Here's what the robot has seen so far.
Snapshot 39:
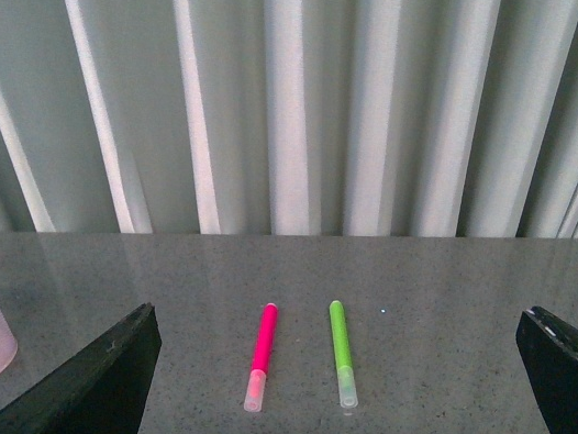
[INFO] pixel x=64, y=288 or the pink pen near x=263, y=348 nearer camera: The pink pen near x=263, y=348.
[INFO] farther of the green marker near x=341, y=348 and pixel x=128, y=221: Pixel x=128, y=221.
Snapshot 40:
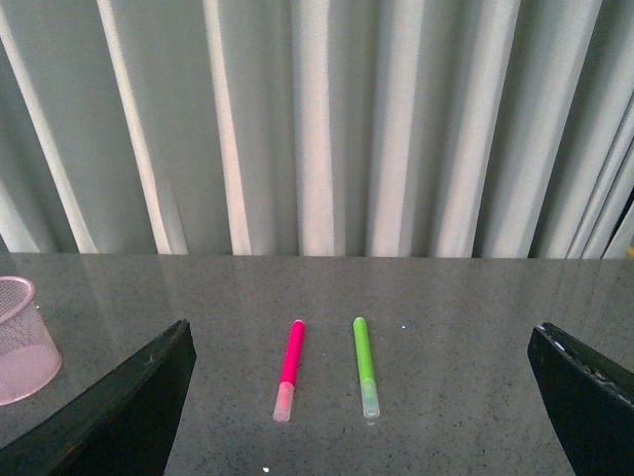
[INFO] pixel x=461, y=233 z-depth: 632 mm.
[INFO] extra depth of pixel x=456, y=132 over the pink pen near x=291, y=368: 140 mm.
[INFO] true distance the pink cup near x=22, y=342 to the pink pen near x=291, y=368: 262 mm.
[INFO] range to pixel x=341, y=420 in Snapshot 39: 379 mm.
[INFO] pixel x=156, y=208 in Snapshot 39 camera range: 677 mm.
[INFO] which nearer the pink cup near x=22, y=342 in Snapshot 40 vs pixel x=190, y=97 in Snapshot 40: The pink cup near x=22, y=342 in Snapshot 40.
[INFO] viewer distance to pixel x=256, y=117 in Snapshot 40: 573 mm.
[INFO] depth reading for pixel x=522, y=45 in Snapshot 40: 520 mm.
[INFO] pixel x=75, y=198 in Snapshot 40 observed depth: 616 mm.
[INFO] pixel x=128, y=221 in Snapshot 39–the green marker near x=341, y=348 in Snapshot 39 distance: 392 mm.
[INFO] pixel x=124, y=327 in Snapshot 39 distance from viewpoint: 88 mm.
